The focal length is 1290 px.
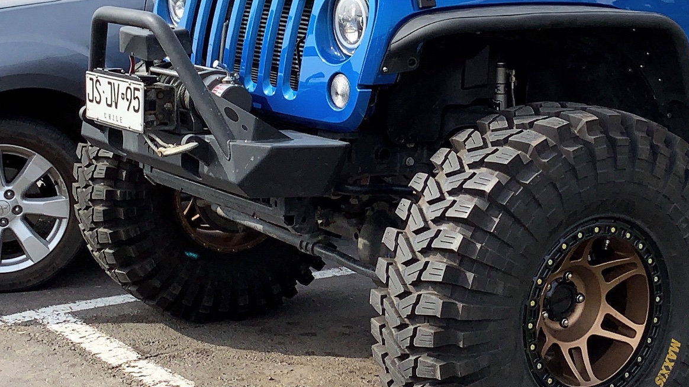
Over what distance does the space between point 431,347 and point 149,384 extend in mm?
1675

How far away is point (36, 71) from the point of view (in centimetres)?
569

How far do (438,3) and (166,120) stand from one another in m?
0.94

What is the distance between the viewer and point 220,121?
3673mm

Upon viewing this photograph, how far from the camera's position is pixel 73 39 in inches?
229

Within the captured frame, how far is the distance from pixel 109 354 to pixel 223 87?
1.65m

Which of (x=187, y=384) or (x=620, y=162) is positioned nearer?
(x=620, y=162)

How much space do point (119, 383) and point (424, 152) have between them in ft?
5.07

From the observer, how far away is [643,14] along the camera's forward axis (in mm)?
3761

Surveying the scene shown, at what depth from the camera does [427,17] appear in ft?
11.5

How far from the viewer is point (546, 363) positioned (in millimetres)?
3677

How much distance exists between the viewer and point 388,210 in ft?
13.2

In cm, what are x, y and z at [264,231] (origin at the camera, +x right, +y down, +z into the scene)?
(-25, 12, 412)

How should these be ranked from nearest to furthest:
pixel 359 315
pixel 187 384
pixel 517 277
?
1. pixel 517 277
2. pixel 187 384
3. pixel 359 315

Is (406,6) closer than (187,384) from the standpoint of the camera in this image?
Yes

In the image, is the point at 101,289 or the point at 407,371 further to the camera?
the point at 101,289

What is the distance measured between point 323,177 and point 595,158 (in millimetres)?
757

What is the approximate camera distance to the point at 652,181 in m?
3.60

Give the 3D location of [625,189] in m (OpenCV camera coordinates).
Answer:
(0.78, -0.01, 3.55)

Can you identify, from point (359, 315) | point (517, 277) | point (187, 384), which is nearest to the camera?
point (517, 277)

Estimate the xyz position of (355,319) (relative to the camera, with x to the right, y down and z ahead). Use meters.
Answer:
(0.05, 0.54, 5.57)

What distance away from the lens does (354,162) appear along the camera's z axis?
12.5 feet

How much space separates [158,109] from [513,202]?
117cm
